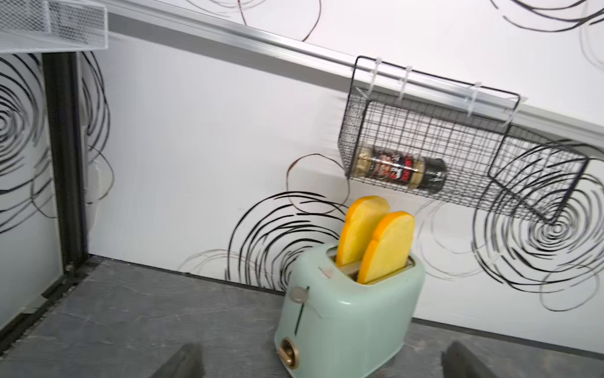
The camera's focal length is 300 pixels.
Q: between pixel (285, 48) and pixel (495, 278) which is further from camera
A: pixel (495, 278)
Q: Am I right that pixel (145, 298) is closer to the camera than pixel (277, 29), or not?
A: no
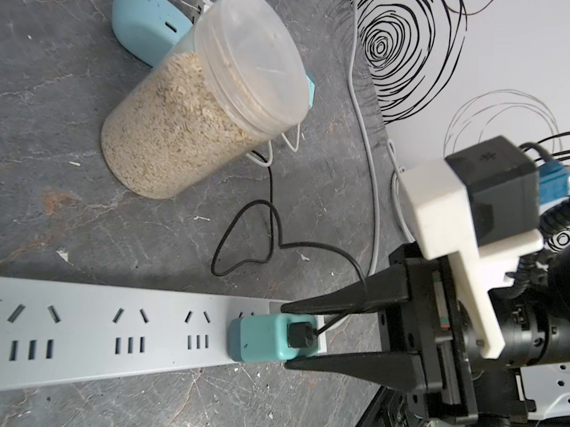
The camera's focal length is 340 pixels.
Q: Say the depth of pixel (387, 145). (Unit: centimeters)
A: 68 cm
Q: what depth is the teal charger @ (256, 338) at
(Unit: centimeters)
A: 22 cm
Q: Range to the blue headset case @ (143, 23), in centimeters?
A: 25 cm
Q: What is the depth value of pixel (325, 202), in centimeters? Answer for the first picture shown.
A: 53 cm
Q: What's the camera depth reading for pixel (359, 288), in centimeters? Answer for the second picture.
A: 21 cm
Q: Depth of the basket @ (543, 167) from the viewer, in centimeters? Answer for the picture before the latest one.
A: 49 cm
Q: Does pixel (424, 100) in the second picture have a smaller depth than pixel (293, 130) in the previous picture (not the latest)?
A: no
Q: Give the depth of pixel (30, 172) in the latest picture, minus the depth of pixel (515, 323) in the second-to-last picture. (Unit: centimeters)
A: -45 cm
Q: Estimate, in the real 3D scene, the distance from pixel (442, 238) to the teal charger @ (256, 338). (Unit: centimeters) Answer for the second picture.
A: 13 cm
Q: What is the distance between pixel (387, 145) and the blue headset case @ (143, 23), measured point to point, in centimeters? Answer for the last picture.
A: 53 cm
